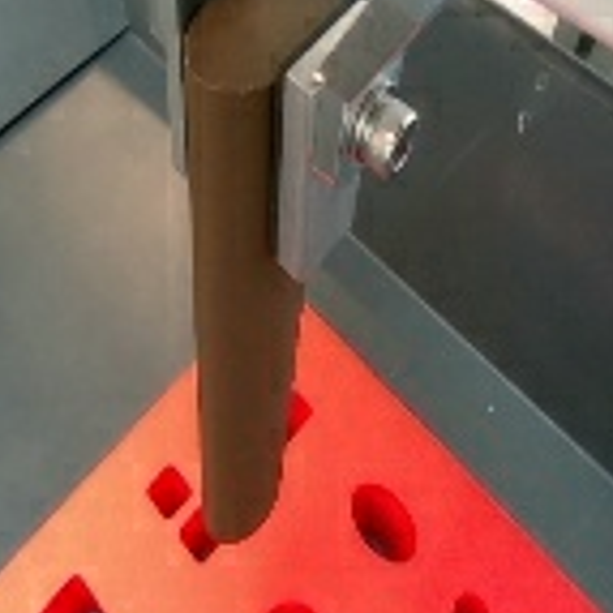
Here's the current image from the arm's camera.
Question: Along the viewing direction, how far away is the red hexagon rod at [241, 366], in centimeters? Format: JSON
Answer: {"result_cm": null}

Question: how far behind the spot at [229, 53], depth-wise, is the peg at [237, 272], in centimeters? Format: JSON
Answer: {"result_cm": 2.4}

